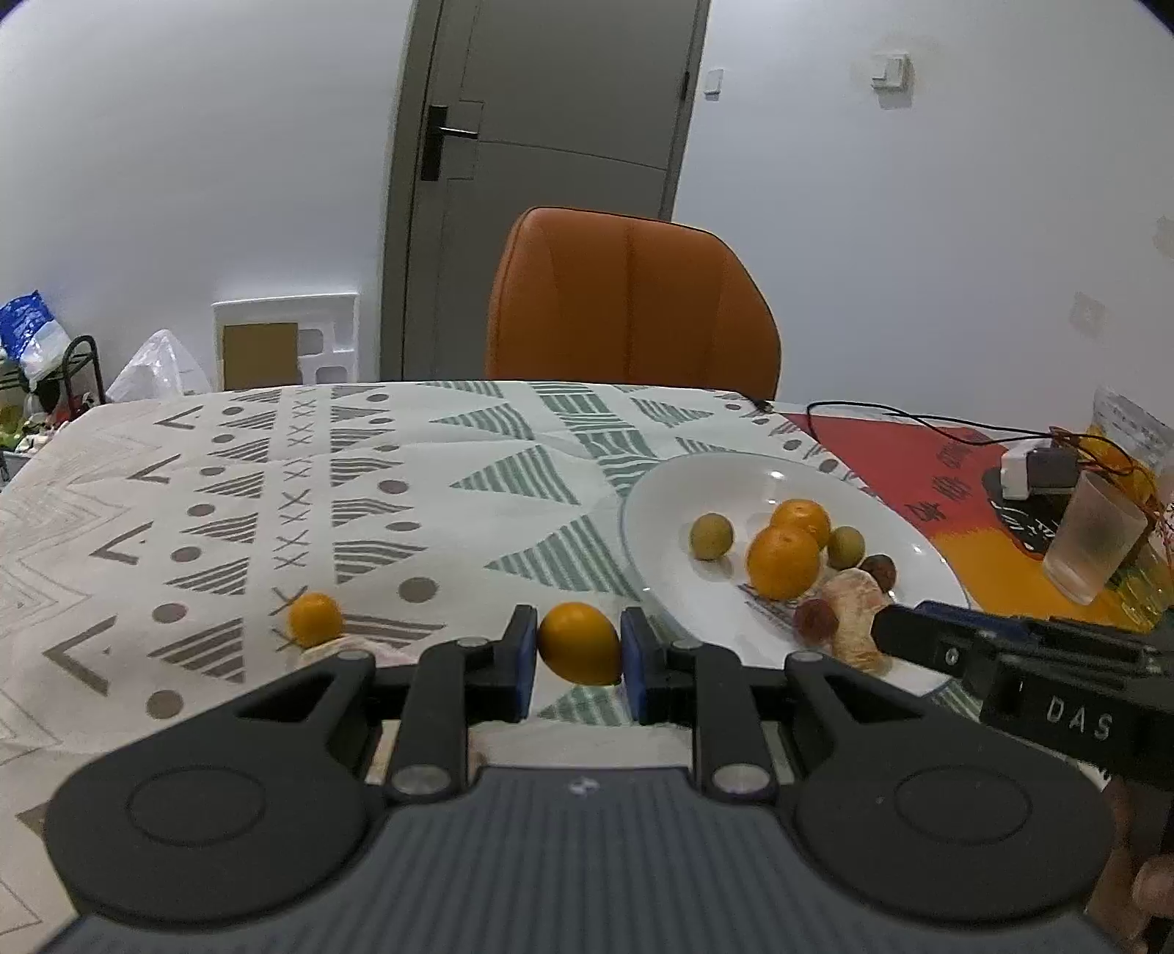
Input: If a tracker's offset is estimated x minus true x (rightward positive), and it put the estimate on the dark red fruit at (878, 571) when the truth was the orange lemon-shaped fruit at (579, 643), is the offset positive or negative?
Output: positive
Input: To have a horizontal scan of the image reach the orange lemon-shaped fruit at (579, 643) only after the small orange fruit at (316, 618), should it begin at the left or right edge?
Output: left
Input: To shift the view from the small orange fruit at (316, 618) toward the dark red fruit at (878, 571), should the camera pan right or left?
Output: right
